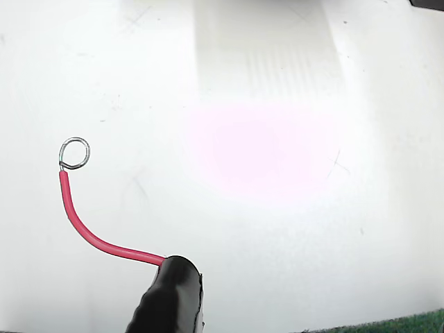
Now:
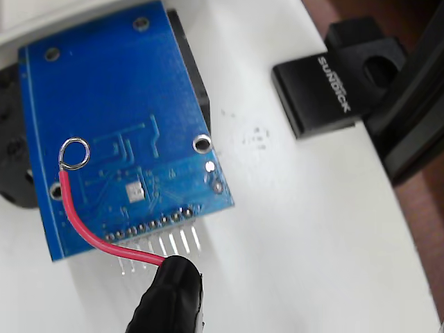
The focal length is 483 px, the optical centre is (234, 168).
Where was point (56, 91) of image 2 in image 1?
out of view
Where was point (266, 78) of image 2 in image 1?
out of view
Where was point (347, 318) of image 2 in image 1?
out of view
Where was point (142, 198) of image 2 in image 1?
out of view
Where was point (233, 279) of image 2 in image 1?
[351, 77]
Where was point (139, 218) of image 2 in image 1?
out of view
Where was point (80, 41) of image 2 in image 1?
out of view
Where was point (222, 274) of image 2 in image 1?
[341, 71]
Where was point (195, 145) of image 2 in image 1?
out of view
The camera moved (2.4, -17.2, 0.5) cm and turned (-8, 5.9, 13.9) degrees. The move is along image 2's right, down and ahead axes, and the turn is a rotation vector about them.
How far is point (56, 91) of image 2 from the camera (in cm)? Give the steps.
Same point in image 1: out of view, so can't triangulate
Depth: about 21.8 cm
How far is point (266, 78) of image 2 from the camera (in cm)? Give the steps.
Same point in image 1: out of view, so can't triangulate
Depth: about 31.4 cm
